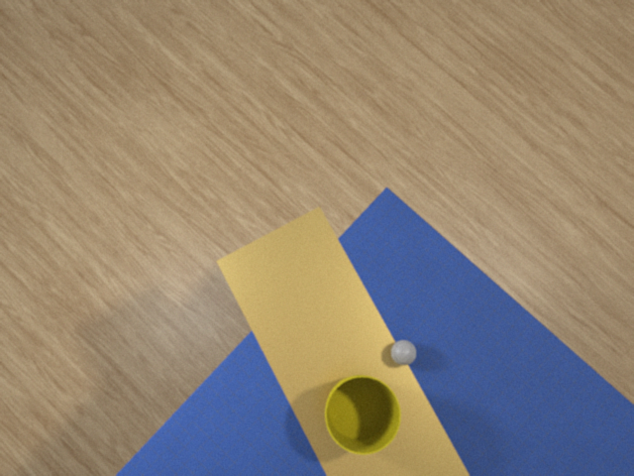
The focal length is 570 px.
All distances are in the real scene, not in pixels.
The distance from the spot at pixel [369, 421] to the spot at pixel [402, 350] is 13.7 centimeters.
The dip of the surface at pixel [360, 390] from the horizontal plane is 0 deg.
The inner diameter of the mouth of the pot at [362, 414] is 11.3 centimeters.
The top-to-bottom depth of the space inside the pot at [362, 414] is 9.7 centimeters.
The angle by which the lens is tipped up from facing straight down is 11 deg.
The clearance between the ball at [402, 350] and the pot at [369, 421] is 4.4 centimeters.
